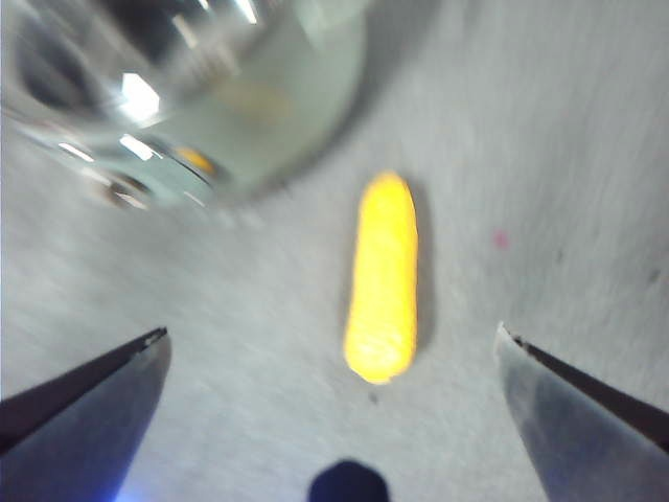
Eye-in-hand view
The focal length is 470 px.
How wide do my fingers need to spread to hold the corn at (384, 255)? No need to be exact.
It measures about 4 cm.
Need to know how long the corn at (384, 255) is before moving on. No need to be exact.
Maybe 14 cm.
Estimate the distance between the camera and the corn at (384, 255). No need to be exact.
30 cm, roughly.
